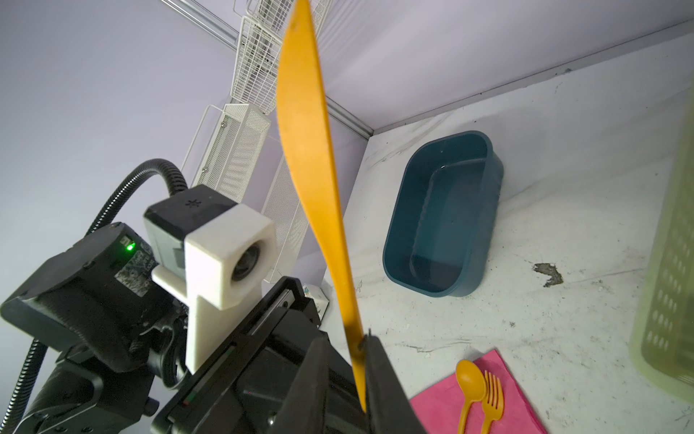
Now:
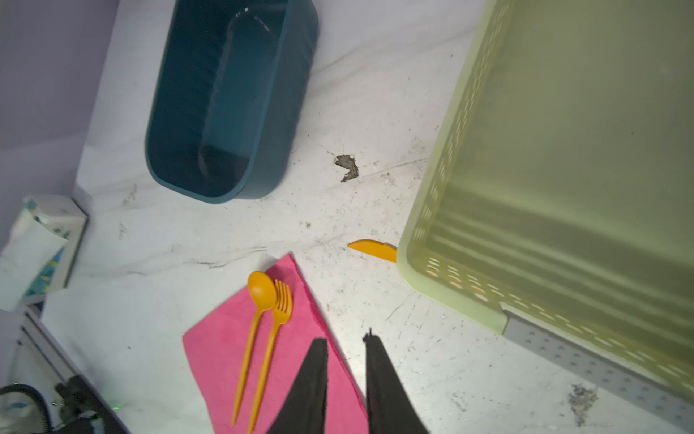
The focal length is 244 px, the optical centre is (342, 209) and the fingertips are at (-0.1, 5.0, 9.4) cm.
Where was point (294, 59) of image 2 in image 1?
[488, 196]
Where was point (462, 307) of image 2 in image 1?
out of view
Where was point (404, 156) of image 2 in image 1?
[617, 265]
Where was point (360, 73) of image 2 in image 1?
[549, 197]
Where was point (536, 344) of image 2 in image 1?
out of view
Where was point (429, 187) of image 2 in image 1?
[655, 295]
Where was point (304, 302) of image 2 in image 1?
[517, 401]
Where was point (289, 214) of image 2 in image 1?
[490, 313]
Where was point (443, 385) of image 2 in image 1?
out of view
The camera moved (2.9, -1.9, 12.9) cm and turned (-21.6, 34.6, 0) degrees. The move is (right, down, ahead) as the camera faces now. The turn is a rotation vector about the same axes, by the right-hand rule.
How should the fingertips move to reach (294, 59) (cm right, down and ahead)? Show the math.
Same point in image 1: (488, 196)
Lens distortion: small, but non-square pixels can throw off triangulation
Depth ≈ 23.8 cm
Right of the camera ≈ -4.7 cm
Down from the camera ≈ -13.7 cm
From the fingertips = (right, down, depth) - fingertips = (-4.7, -13.7, 23.8) - (-0.1, 5.0, 9.4) = (-4.6, -18.7, 14.4) cm
If I closed now, would that point be between the fingertips? no
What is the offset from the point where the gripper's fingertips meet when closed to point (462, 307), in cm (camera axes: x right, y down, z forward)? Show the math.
Same point in image 1: out of view, so can't triangulate
Depth ≈ 13.8 cm
Right of the camera ≈ 6.8 cm
Down from the camera ≈ 5.2 cm
From the fingertips = (right, down, depth) - fingertips = (6.8, 5.2, 13.8) - (-0.1, 5.0, 9.4) = (6.9, 0.2, 4.4) cm
If I closed now, would that point be between the fingertips? no
